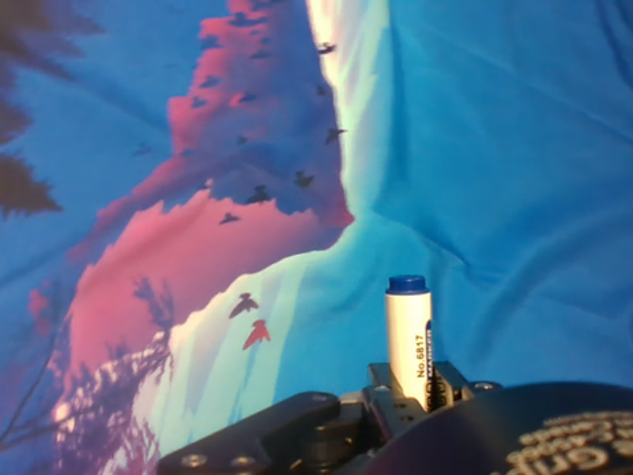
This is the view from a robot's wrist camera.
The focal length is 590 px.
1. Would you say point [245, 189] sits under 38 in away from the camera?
Yep.
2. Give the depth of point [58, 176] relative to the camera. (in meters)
Depth: 0.355 m.
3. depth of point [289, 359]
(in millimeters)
Somewhere near 361 mm.
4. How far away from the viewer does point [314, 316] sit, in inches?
Maybe 14.8 in.
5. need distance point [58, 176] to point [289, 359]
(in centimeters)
About 17.6 cm.
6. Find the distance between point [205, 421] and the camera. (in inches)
13.0 in.
